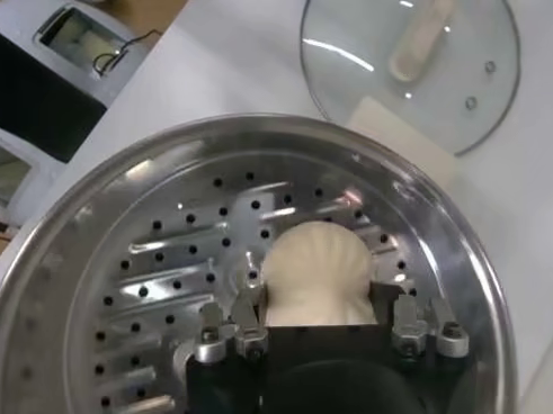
For point (70,125) versus the perforated tray located at (163,293), the deeper object is point (70,125).
Of point (139,107) and point (154,138), the more distant from the viewpoint is point (139,107).
Comparing point (469,82) with point (144,387), the nearer to the camera is point (144,387).
Point (490,60) has a depth from the camera of 451 millimetres.
